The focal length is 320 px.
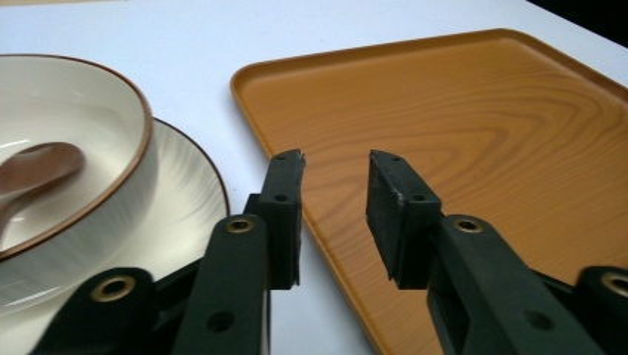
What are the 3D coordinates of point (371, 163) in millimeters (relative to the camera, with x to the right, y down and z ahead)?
(19, -5, 106)

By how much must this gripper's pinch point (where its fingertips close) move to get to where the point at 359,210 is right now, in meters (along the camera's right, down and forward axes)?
(0.018, 0.018, 0.086)

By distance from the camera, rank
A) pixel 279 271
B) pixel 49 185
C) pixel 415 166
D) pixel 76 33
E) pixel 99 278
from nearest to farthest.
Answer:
pixel 99 278, pixel 279 271, pixel 49 185, pixel 415 166, pixel 76 33

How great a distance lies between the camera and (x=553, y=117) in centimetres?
29.8

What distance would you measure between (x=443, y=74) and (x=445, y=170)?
141 mm

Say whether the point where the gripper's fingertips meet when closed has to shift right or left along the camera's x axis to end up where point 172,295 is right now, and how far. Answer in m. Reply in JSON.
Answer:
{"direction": "left", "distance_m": 0.039}

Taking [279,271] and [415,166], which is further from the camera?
[415,166]

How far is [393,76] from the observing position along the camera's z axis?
0.308 meters

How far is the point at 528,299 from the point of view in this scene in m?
0.054

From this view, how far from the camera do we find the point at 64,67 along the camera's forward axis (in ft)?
0.484

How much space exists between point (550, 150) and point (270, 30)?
290mm

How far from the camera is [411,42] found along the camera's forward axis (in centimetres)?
34.1

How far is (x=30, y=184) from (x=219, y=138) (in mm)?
109

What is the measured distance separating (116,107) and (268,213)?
0.113m

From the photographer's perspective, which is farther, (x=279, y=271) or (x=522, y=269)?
(x=279, y=271)

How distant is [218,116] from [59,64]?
10.7 cm

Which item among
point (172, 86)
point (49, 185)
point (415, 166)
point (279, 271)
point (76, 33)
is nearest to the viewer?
point (279, 271)

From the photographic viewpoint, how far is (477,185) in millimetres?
226

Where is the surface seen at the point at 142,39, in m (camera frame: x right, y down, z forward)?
(-0.163, -0.132, 0.304)

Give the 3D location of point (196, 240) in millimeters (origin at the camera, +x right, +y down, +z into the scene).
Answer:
(-59, 32, 162)

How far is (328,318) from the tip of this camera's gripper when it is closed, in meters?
0.080

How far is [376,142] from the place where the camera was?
241 mm

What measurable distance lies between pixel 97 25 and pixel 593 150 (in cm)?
46.7

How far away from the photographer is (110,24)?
1.029ft

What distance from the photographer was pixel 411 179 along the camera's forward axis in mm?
91

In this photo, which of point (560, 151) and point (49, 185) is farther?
point (560, 151)

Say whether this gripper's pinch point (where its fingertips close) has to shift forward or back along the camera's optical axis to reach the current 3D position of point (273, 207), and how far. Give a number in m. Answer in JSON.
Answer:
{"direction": "back", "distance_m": 0.032}
